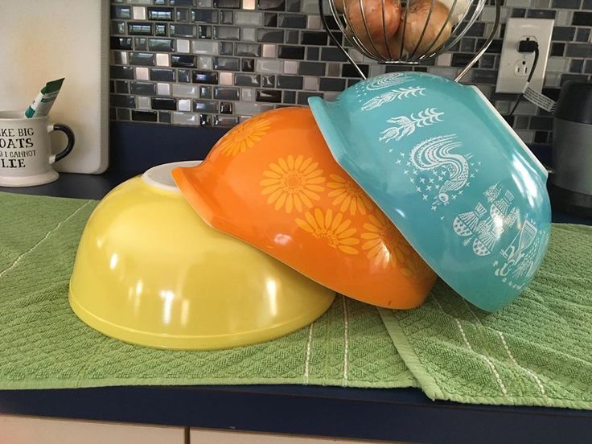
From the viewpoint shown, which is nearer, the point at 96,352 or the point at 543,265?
the point at 96,352

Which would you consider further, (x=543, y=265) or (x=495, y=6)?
(x=495, y=6)

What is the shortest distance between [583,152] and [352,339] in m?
0.57

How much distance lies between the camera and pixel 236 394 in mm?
460

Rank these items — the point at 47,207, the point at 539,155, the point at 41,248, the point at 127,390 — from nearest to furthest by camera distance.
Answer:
the point at 127,390
the point at 41,248
the point at 47,207
the point at 539,155

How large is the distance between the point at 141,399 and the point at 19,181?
665 millimetres

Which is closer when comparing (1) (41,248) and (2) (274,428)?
(2) (274,428)

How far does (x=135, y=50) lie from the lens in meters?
1.01

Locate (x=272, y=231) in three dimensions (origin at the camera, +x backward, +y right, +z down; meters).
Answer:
(-0.50, -0.02, 0.01)

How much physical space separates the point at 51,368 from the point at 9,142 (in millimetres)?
608

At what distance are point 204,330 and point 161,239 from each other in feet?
0.31

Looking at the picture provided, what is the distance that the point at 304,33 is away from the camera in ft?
3.19

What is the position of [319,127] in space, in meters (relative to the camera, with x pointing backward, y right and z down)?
(-0.51, 0.02, -0.09)

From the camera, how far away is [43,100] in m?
0.92

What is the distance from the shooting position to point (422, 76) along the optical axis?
1.79 feet

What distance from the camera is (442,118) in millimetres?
495

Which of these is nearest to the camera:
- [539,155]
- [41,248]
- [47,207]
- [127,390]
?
[127,390]

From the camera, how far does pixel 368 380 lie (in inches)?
18.7

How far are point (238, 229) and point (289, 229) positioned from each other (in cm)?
5

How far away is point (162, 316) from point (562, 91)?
0.76 m

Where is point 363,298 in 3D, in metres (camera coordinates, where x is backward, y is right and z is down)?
(-0.52, 0.07, 0.07)

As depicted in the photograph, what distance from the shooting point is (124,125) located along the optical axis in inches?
41.3

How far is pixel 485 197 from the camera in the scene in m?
0.48
